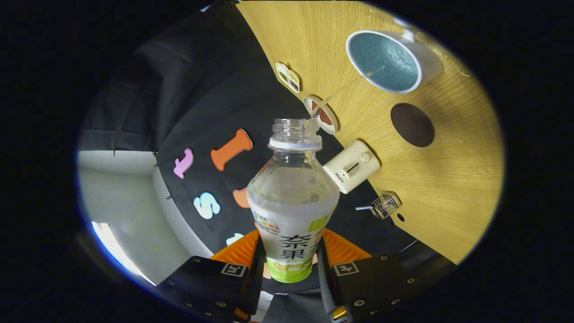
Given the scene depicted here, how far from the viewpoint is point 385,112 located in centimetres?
22.3

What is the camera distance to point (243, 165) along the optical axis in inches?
30.21

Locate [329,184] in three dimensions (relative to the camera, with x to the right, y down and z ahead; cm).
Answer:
(2.4, 1.2, 8.8)

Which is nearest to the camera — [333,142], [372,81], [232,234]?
[372,81]

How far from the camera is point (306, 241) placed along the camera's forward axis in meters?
0.088

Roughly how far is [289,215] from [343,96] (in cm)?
35.6

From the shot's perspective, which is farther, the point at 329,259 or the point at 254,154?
the point at 254,154

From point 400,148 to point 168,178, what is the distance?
1.459 m

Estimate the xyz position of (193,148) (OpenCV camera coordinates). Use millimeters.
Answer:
(-660, -148, 842)

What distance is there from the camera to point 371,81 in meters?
0.104

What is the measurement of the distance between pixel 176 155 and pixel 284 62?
1.047 meters

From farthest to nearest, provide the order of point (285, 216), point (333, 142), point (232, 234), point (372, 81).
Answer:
point (232, 234) → point (333, 142) → point (372, 81) → point (285, 216)

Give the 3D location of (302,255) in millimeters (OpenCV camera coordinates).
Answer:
(9, 81, 98)

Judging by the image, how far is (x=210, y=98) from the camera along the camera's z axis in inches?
31.53

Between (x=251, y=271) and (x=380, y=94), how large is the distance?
323 millimetres

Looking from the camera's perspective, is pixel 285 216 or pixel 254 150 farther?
pixel 254 150

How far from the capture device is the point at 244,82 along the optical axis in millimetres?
752

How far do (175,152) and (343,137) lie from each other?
116.9 centimetres

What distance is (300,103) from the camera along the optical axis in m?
0.698

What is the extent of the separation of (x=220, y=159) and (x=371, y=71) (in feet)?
2.813

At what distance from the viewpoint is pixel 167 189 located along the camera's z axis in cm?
101.6

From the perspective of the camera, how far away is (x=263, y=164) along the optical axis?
2.441 feet

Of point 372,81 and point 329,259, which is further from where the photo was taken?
point 372,81
